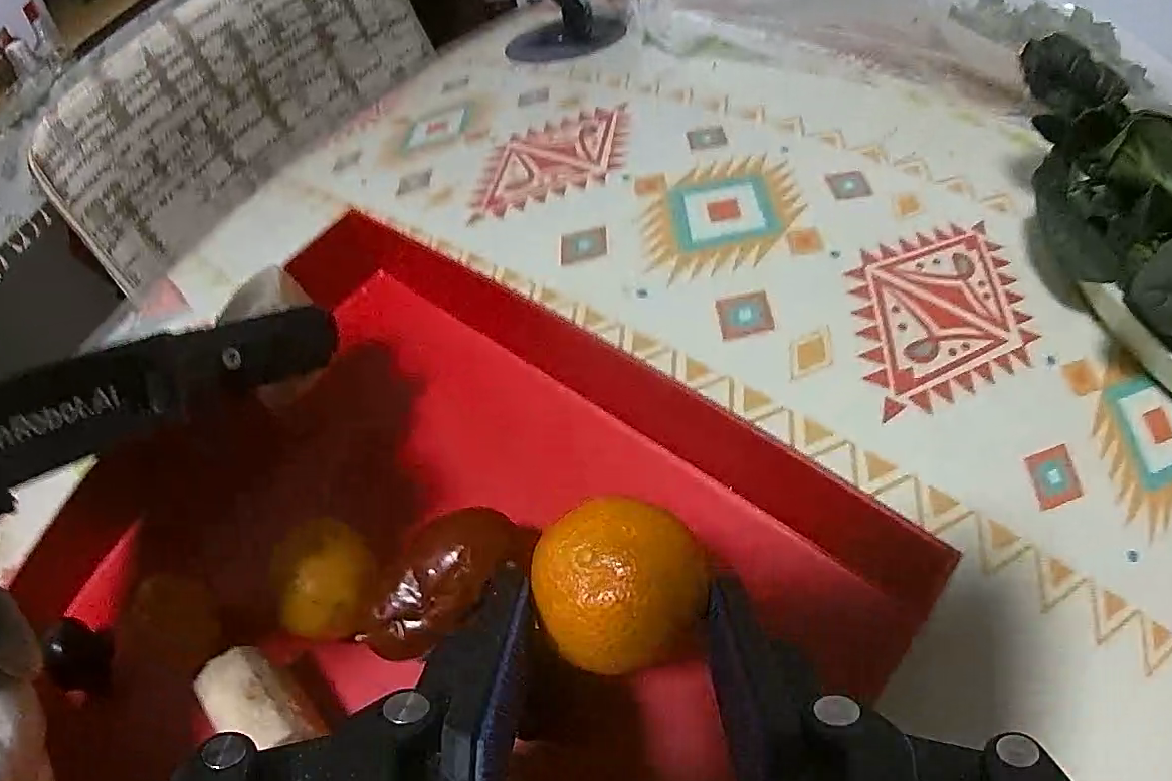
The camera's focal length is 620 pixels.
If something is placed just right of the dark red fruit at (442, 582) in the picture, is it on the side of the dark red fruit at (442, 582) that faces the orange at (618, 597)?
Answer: yes
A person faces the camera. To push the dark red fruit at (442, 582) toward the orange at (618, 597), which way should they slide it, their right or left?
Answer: left
